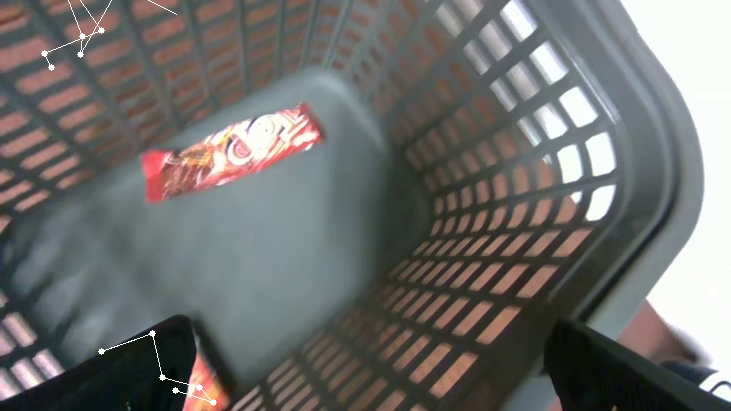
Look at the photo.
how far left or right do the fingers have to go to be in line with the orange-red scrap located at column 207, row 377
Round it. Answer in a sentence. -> Seen from the wrist camera, the orange-red scrap located at column 207, row 377 is offset from the fingertips by 13 centimetres left.
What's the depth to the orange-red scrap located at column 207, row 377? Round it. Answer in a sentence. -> The orange-red scrap located at column 207, row 377 is at a depth of 30 centimetres.
